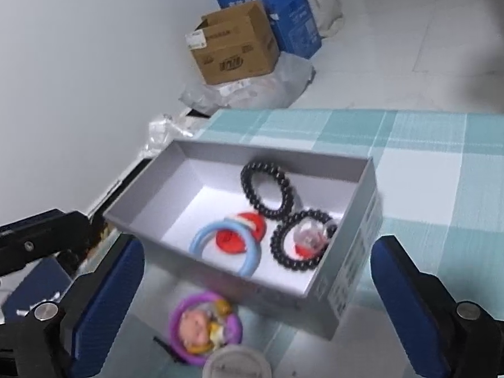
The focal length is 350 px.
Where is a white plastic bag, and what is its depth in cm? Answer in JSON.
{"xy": [282, 86], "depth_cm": 115.7}
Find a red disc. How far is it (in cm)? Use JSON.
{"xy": [228, 240], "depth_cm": 26.3}
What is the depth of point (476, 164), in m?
0.235
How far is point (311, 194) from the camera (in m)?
0.253
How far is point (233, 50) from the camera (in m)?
1.144
